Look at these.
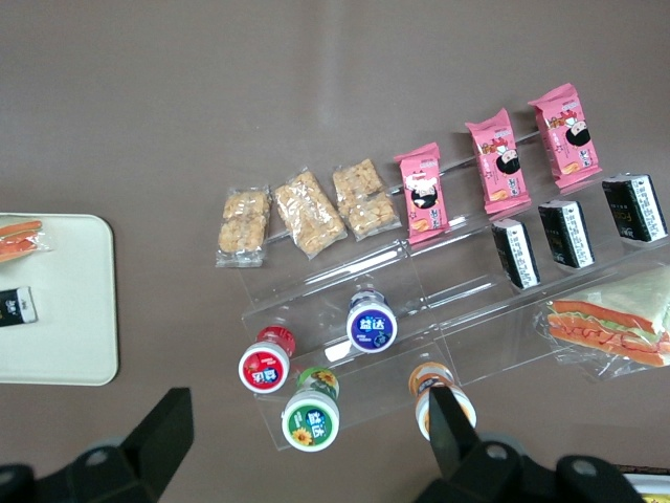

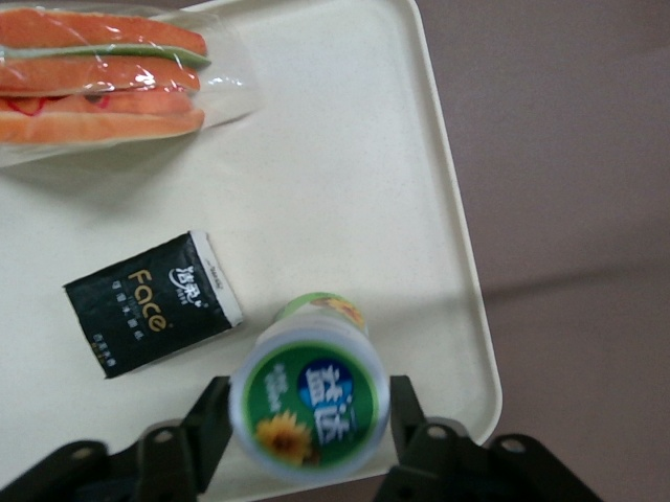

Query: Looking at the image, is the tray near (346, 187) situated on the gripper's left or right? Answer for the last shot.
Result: right
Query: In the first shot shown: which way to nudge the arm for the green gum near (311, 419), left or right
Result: left
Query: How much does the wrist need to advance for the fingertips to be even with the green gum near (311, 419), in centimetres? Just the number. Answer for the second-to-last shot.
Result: 21.3
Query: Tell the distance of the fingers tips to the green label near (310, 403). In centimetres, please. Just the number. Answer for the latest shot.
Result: 2.6
